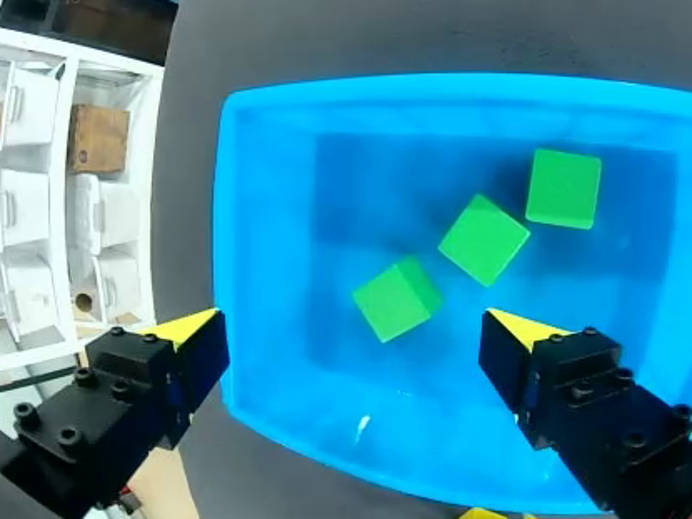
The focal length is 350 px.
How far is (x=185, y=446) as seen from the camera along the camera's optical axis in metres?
0.36

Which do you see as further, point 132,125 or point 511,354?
point 132,125

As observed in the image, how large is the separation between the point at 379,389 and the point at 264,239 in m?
0.11

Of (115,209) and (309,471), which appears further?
(115,209)

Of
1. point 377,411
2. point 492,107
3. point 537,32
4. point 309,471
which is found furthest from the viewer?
point 309,471

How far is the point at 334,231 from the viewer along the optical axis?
208mm

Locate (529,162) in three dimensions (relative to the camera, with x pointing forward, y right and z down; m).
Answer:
(0.152, 0.090, -0.045)

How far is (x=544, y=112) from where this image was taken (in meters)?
0.11

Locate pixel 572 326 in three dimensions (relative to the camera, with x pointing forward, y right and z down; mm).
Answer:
(154, 115, 40)

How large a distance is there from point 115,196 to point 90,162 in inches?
7.25

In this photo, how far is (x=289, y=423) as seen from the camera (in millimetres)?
179

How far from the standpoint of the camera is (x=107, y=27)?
901mm

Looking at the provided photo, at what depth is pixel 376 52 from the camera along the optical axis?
0.18 meters

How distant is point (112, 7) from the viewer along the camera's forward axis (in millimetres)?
879

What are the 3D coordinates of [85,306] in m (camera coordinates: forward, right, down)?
(1.102, -1.011, 0.237)

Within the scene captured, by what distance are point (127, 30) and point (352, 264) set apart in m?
1.46

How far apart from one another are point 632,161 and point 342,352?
198 mm

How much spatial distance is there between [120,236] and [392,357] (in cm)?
131.6

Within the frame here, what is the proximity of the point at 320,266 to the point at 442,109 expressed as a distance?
0.12m

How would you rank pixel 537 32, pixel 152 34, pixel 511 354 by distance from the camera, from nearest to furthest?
pixel 511 354 < pixel 537 32 < pixel 152 34

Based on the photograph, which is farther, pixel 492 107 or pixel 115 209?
pixel 115 209

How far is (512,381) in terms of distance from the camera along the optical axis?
8.8 centimetres

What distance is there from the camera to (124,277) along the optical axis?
1.22m
